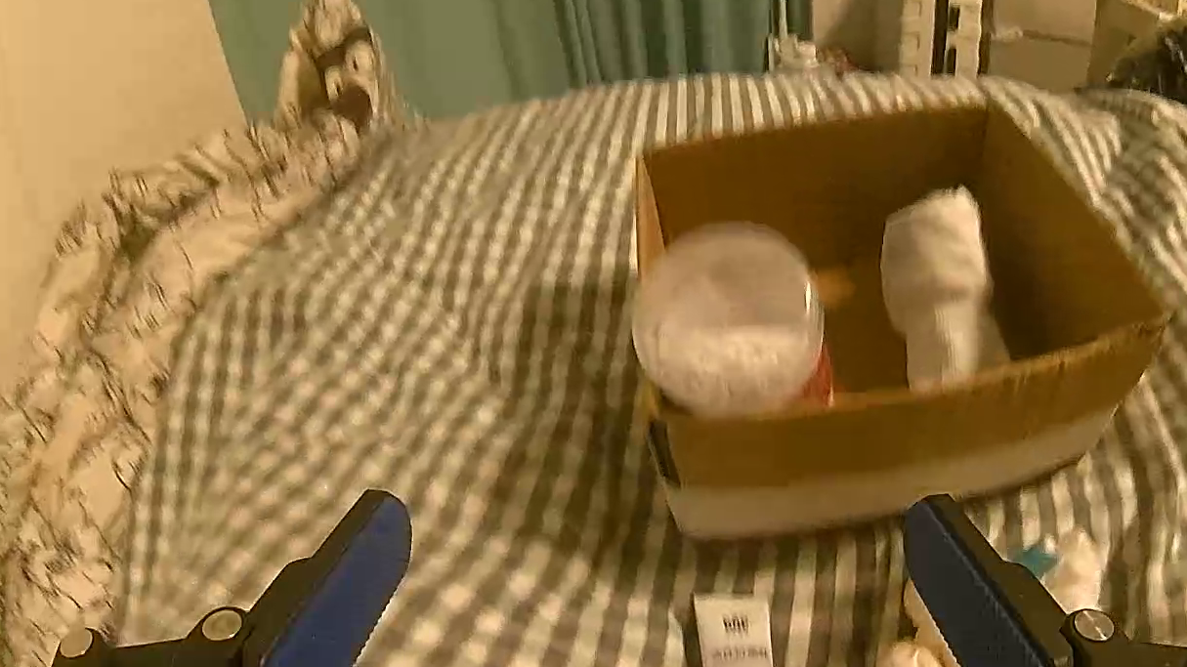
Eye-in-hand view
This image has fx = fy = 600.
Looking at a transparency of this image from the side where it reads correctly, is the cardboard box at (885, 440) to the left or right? right
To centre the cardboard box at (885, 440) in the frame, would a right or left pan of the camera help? right
